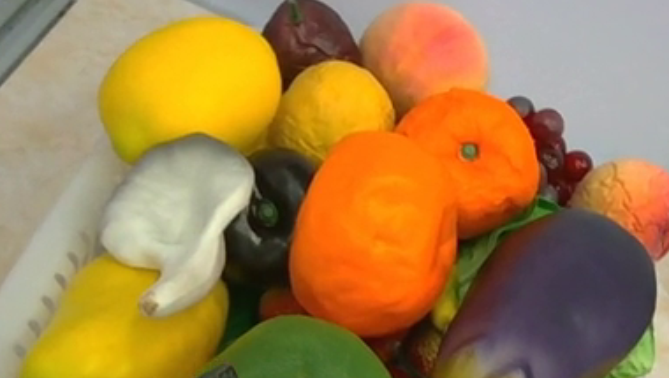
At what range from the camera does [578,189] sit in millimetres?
426

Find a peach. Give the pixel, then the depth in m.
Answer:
(632, 203), 0.390 m

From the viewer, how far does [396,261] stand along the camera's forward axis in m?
0.29

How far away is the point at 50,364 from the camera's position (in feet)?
0.86

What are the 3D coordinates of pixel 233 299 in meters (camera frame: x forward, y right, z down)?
(0.343, -0.043, 0.049)

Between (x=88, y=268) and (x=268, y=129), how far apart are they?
11.2 centimetres

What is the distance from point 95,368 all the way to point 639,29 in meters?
0.55

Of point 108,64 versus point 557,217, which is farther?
point 108,64

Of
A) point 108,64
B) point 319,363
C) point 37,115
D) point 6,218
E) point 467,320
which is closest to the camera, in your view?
point 319,363

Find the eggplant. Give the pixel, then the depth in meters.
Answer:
(544, 313), 0.279 meters

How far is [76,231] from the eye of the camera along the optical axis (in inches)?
13.21

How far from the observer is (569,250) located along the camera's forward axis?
1.008ft

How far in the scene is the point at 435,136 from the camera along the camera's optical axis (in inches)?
13.79

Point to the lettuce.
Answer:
[485, 245]

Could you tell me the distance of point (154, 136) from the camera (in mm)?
330

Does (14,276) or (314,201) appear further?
(14,276)

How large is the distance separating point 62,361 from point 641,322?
0.22 metres

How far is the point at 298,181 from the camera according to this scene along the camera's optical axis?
0.33 metres

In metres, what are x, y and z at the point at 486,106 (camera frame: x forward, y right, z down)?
(0.359, 0.072, -0.039)

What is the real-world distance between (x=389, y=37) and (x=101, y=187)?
0.569ft
